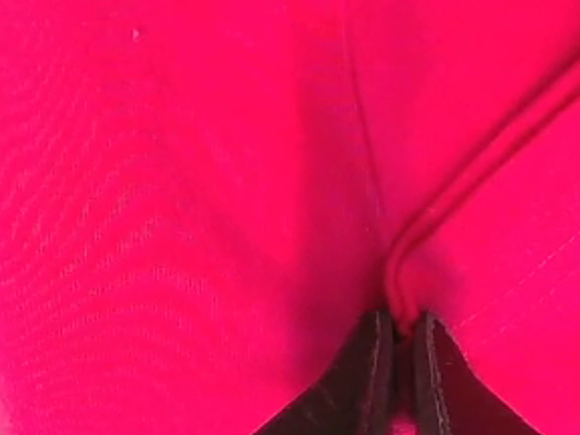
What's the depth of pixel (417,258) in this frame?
Approx. 13.6 cm.

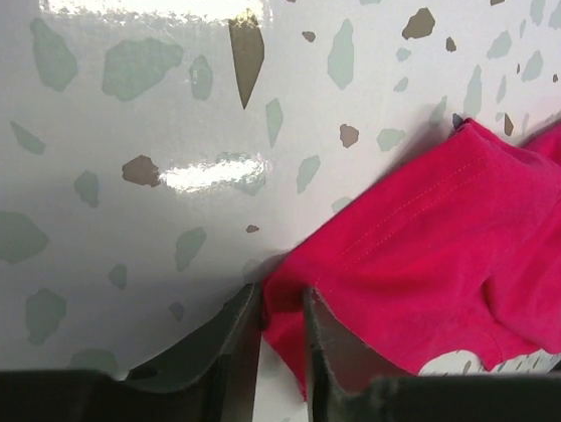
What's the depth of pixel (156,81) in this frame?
Approx. 10.6 cm.

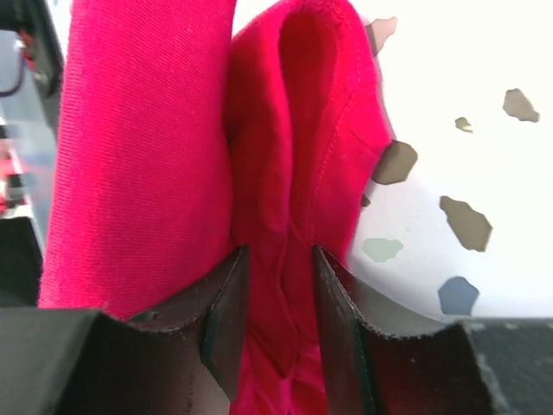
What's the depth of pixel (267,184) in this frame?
Approx. 13.5 cm.

